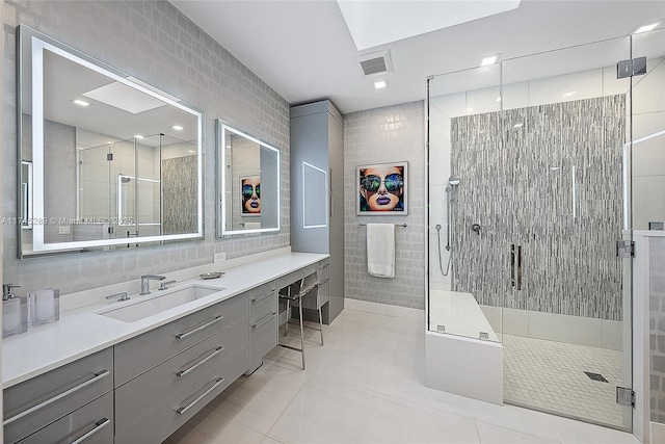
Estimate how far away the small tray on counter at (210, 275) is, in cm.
204.5
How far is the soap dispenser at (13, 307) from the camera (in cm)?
111.4
